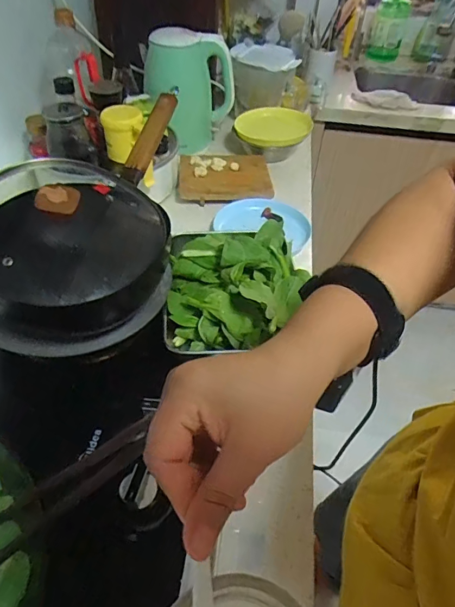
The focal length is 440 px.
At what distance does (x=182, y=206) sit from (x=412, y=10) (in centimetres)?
98.1

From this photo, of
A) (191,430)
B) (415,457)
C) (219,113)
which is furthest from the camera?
(219,113)

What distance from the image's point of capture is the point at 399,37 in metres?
1.32

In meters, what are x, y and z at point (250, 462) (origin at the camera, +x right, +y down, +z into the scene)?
(0.012, 0.080, 0.218)

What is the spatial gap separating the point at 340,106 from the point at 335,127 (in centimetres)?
5.5

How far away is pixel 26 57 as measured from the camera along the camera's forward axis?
0.80 metres

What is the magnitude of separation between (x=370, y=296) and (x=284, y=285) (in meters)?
0.35

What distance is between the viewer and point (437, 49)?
1384 mm

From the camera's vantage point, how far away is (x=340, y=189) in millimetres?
1384

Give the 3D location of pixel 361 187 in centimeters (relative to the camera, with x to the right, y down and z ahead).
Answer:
(42.4, -36.9, 138.2)

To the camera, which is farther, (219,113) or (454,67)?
(454,67)

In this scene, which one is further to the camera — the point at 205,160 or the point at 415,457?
the point at 205,160

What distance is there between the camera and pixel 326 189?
137.7 centimetres

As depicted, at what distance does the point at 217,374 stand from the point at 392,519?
238mm

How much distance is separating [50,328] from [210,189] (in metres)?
0.45

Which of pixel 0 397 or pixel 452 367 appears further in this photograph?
pixel 452 367

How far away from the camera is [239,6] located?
3.618 ft

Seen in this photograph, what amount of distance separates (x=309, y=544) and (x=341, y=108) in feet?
3.66

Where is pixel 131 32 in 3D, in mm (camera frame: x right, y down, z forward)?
(-185, -521, 839)

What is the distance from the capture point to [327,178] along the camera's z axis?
4.461 feet

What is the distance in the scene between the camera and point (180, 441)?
8.55 inches

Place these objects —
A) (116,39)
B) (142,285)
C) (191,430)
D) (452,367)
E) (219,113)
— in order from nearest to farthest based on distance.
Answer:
(191,430)
(142,285)
(116,39)
(219,113)
(452,367)

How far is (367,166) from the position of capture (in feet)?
4.41
